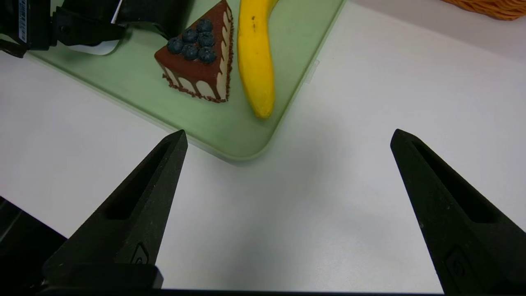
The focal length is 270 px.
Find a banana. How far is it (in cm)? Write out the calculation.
Location: (254, 56)
Edges: (238, 58), (271, 59)
Apparent size = √((271 − 238)² + (59 − 58)²) = 33 px
Real size ≈ 3.2 cm
Distance = focal length × real size ÷ apparent size = 270 × 3.2 ÷ 33 = 26.2 cm
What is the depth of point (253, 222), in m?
0.253
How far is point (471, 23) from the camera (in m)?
0.288
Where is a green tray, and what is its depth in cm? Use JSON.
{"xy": [123, 73], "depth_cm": 29.8}
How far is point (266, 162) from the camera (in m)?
0.266
